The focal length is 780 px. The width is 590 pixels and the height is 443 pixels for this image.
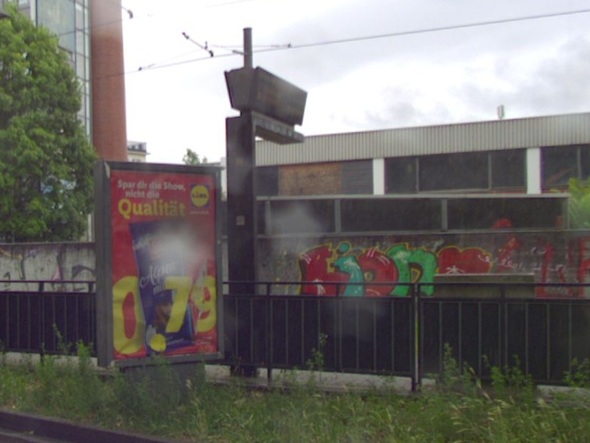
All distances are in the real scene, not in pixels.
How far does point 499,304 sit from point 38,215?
26.8 meters

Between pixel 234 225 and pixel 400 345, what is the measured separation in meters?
2.00

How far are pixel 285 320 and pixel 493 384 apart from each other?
6.45ft

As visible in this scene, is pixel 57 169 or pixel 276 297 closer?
pixel 276 297

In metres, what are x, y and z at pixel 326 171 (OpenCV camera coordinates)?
(0.85, -1.48, 24.50)

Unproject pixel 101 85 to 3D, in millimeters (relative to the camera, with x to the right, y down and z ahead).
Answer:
(-1738, -1204, 6917)

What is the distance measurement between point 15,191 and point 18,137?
95.4 inches

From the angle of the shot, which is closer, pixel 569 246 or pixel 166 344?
pixel 166 344

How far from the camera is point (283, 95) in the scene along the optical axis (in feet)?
29.3

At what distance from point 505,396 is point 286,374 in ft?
6.54

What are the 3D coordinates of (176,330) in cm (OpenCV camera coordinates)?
(-112, 101, 735)

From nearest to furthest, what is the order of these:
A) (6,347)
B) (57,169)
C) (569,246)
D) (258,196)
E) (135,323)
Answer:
(135,323), (258,196), (6,347), (569,246), (57,169)

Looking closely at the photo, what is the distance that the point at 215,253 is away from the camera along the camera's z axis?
25.1 feet

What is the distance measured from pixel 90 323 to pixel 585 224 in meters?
13.0

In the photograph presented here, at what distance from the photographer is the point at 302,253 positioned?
1767cm

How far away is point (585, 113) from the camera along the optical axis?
75.1ft

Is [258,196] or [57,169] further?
[57,169]

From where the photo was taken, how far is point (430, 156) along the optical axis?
2383cm

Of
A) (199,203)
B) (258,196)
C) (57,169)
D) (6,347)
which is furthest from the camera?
(57,169)

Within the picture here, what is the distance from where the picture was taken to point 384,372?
24.8 feet

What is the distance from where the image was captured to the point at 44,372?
8417 millimetres

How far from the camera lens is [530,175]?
23181 millimetres

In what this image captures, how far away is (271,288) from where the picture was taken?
7.97m
